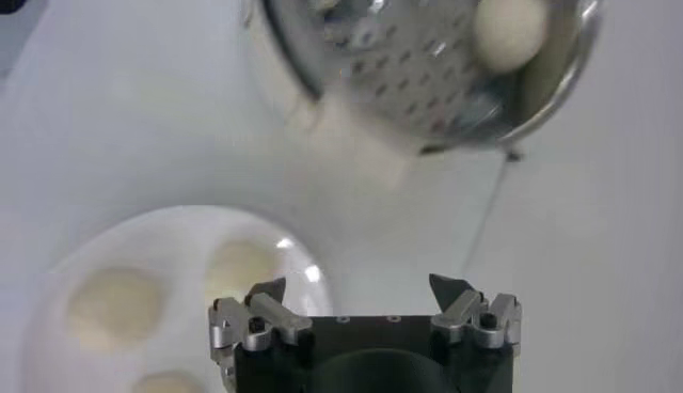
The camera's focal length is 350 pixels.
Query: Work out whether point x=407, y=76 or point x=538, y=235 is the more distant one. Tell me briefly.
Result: It's point x=538, y=235.
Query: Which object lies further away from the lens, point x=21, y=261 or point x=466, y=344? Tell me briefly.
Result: It's point x=21, y=261.
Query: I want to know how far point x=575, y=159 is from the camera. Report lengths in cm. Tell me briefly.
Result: Somewhere near 61.6cm.
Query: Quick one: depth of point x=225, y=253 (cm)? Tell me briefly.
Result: It's about 39.8cm away.
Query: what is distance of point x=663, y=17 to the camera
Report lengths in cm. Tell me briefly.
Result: I'd estimate 68.0cm.
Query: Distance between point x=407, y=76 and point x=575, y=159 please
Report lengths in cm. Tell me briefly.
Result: approx 46.7cm
